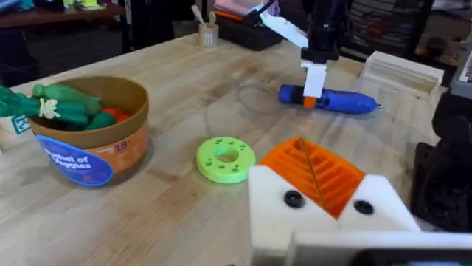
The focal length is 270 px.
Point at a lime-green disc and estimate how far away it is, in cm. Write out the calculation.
Position in the image: (225, 154)
Edge pixels: (196, 160), (255, 160)
Size in pixels = 255 - 196 = 59 px
Physical size ~ 8.7 cm
Distance from the camera = focal length * physical size / size in pixels = 270 * 8.7 / 59 = 39.8 cm
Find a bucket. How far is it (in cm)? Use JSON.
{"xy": [97, 155], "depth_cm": 30.7}
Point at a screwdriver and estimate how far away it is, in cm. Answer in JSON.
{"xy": [338, 100], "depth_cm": 56.5}
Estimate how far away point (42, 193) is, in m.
0.335
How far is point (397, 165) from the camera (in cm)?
46.4
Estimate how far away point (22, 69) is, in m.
1.273
